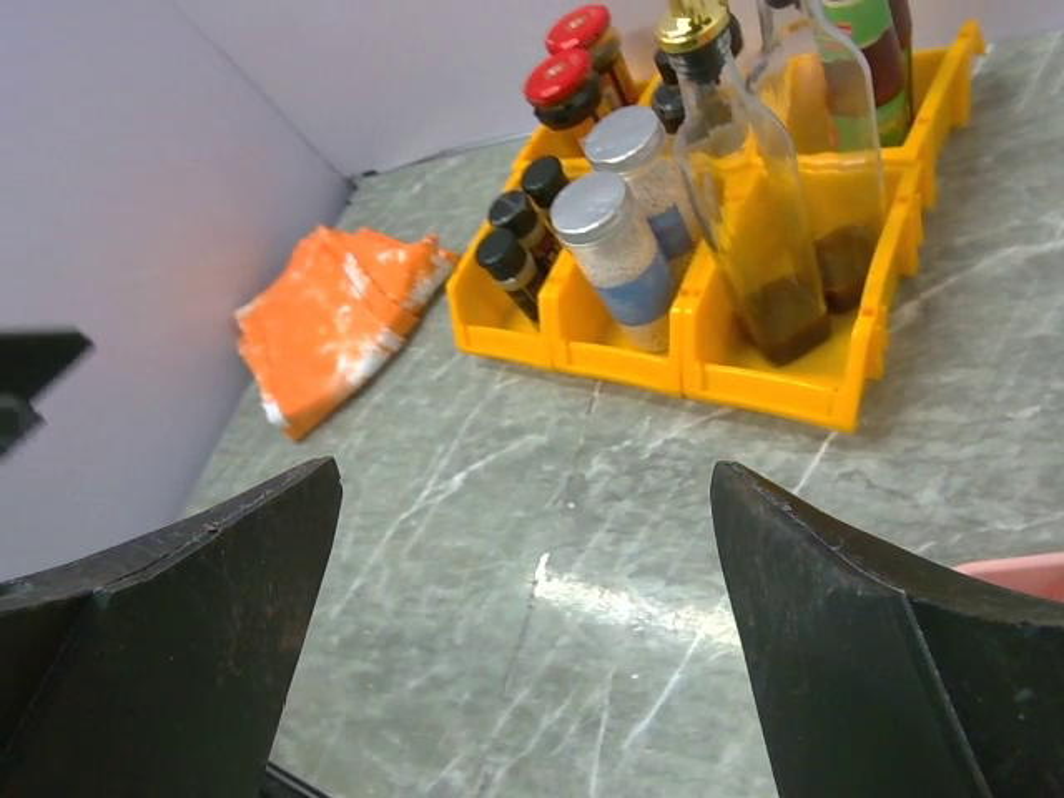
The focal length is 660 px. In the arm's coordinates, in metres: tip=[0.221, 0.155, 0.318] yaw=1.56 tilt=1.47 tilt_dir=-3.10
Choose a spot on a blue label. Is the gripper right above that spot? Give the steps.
Blue label: at (637, 303)
Going straight down, the gripper lands at: (804, 689)
Offset right in the picture ≈ -0.055 m
Offset up in the picture ≈ 0.264 m
Picture right, in the arm's axes = (cos(yaw), sin(yaw)) = (cos(1.56), sin(1.56)) = (0.011, 1.000)
Picture up, in the arm's axes = (-sin(yaw), cos(yaw)) = (-1.000, 0.011)
Move = offset right × picture right + offset up × picture up = -0.055 × (0.011, 1.000) + 0.264 × (-1.000, 0.011) = (-0.265, -0.052) m
New position = tip + move = (0.221, 0.155) + (-0.265, -0.052) = (-0.044, 0.103) m
Distance to move = √((-0.265)² + (-0.052)²) = 0.270 m
Lined up (within 0.02 m)? 0.270 ≥ 0.02, so no
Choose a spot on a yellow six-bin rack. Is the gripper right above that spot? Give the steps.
Yellow six-bin rack: at (710, 364)
Going straight down, the gripper lands at: (804, 689)
Offset right in the picture ≈ -0.013 m
Offset up in the picture ≈ 0.207 m
Picture right, in the arm's axes = (cos(yaw), sin(yaw)) = (cos(1.56), sin(1.56)) = (0.011, 1.000)
Picture up, in the arm's axes = (-sin(yaw), cos(yaw)) = (-1.000, 0.011)
Move = offset right × picture right + offset up × picture up = -0.013 × (0.011, 1.000) + 0.207 × (-1.000, 0.011) = (-0.207, -0.011) m
New position = tip + move = (0.221, 0.155) + (-0.207, -0.011) = (0.014, 0.144) m
Distance to move = √((-0.207)² + (-0.011)²) = 0.207 m
Lined up (within 0.02 m)? 0.207 ≥ 0.02, so no
